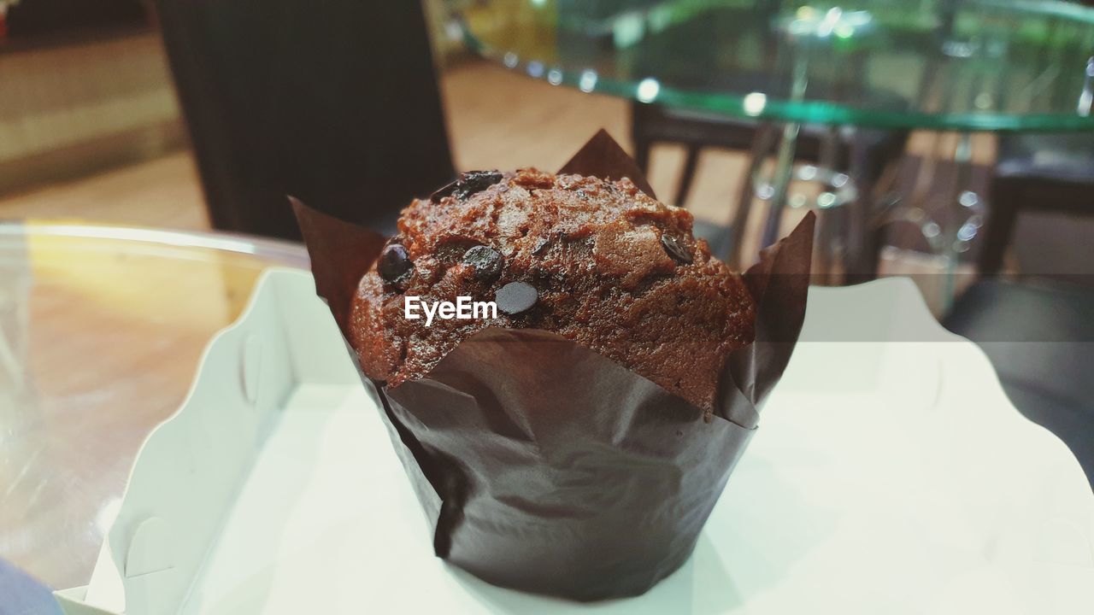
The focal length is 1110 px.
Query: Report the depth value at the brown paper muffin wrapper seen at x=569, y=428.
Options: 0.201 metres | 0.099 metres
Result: 0.201 metres
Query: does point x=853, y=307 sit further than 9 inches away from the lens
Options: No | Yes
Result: Yes
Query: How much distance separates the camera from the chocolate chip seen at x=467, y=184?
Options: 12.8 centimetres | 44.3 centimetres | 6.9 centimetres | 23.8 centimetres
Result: 23.8 centimetres
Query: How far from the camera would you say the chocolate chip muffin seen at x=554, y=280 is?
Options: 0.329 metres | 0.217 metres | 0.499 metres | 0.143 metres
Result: 0.217 metres
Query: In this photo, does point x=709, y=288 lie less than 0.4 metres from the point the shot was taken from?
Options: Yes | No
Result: Yes
